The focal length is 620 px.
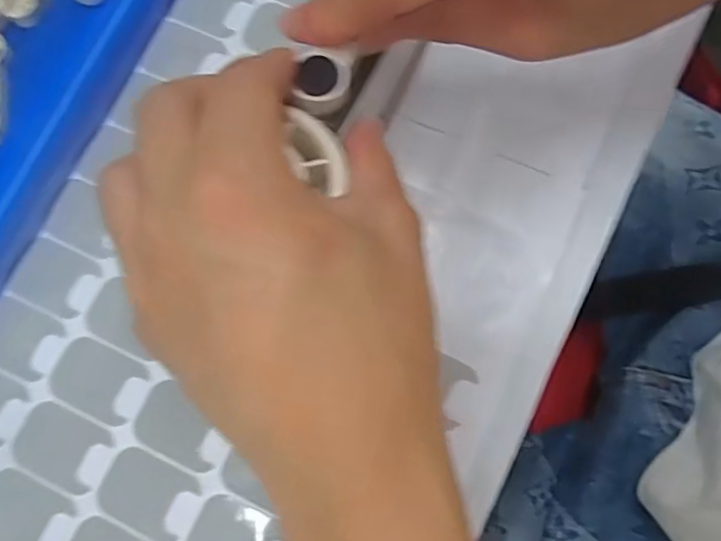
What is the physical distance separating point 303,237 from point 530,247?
127 mm

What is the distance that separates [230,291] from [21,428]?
0.138m

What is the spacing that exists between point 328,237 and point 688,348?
348mm

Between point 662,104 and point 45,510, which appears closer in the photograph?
point 45,510

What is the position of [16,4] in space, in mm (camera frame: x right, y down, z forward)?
(-150, -116, 266)

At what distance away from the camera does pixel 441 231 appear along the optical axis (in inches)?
9.61

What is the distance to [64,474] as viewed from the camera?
22.4cm

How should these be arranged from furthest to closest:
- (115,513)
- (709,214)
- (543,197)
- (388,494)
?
(709,214) > (543,197) > (115,513) > (388,494)

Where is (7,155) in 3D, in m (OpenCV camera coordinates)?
(-0.144, -0.047, 0.252)

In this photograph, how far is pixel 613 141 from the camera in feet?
0.819

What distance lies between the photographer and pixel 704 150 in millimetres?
408

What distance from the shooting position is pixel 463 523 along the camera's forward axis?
0.141 m

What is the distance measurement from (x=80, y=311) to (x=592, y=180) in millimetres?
206

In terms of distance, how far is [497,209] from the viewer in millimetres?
244

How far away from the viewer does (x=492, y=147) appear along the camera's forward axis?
0.805ft

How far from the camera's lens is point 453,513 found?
14.1cm

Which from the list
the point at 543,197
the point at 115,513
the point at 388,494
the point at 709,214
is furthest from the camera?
the point at 709,214

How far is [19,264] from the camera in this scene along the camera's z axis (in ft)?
0.791

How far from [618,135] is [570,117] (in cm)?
2.2

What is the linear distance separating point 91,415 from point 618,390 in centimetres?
31.8

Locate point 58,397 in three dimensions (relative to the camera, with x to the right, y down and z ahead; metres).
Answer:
(-0.112, 0.047, 0.230)

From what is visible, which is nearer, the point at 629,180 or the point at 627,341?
the point at 629,180

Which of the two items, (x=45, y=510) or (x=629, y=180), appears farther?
(x=629, y=180)
